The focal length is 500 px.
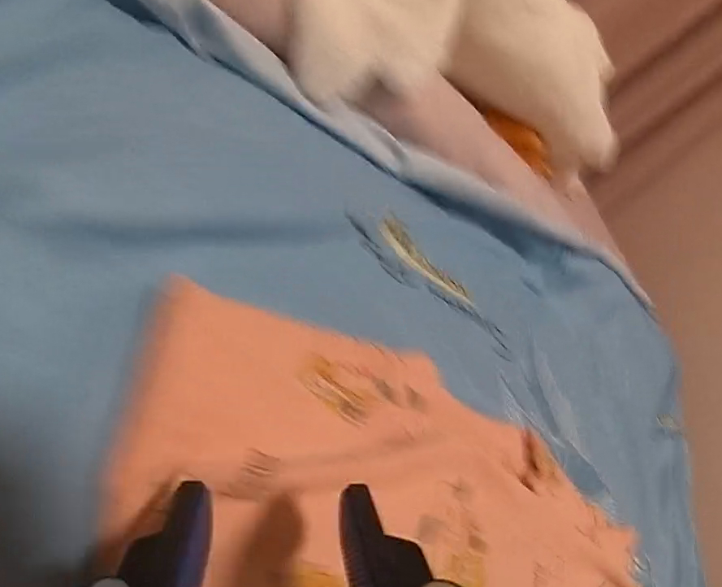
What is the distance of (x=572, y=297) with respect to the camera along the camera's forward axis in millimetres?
508

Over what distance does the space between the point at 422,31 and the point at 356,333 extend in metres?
0.25

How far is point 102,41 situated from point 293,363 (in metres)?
0.19

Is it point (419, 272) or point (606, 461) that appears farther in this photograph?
point (606, 461)

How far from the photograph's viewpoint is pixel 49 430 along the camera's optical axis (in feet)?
0.32

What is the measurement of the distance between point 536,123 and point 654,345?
0.38 metres

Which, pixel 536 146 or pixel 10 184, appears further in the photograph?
pixel 536 146

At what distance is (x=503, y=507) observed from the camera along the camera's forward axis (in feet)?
0.71

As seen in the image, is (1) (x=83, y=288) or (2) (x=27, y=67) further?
(2) (x=27, y=67)

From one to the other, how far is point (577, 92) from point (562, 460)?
0.38 meters

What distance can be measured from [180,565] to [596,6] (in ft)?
4.55

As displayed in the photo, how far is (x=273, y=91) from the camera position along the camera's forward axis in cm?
30.4

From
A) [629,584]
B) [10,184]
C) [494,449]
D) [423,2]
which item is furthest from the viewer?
[423,2]

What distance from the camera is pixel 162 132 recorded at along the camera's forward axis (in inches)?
7.62

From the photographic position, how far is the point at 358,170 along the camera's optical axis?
1.059 feet

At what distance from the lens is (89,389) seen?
0.367 ft

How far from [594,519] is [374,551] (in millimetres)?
278

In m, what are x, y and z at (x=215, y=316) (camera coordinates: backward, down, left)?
(-0.158, 0.007, 0.047)

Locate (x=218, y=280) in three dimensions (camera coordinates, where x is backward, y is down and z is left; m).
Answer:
(-0.169, -0.005, 0.049)

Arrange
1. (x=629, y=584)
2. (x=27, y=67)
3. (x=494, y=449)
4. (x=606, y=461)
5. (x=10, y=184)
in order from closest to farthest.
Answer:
(x=10, y=184) < (x=27, y=67) < (x=494, y=449) < (x=629, y=584) < (x=606, y=461)

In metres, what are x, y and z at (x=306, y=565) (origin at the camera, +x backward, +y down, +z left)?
(-0.127, 0.077, 0.014)

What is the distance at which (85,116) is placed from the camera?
0.17 meters

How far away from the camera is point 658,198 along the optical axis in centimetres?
140.1
